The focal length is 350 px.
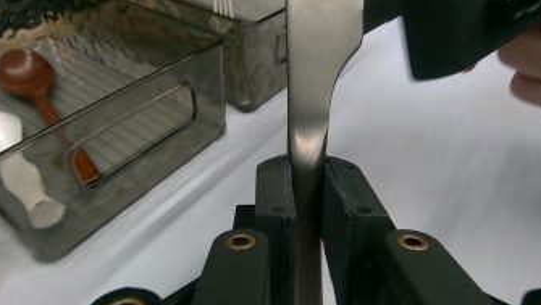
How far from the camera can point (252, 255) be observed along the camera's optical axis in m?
0.064

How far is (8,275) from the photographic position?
18.3 cm

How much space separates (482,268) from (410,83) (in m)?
0.198

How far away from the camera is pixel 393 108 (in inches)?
12.25

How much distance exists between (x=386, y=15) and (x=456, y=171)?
17.1 centimetres

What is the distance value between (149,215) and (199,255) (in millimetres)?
43

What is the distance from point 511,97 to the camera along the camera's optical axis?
0.335 metres

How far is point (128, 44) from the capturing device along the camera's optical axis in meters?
0.296

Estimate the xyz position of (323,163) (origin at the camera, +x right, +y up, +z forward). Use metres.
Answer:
(0.015, -0.003, 0.099)

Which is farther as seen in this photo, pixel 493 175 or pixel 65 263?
pixel 493 175

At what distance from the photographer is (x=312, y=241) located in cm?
9.3

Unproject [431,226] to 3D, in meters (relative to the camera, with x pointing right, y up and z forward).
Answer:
(0.103, -0.048, 0.220)

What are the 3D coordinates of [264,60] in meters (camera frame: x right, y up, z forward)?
(-0.005, 0.072, 0.277)

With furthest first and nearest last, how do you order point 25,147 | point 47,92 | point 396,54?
point 396,54
point 47,92
point 25,147

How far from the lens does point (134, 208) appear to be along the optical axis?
0.713 feet

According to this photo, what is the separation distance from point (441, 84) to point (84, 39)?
0.347m

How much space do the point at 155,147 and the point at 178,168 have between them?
33mm

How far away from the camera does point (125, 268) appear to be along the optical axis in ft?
0.622

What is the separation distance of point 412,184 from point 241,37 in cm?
16.0

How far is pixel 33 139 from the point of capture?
0.149 m

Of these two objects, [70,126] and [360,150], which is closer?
[70,126]

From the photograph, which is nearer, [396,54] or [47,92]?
[47,92]

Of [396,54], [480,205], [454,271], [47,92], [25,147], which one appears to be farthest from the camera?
[396,54]
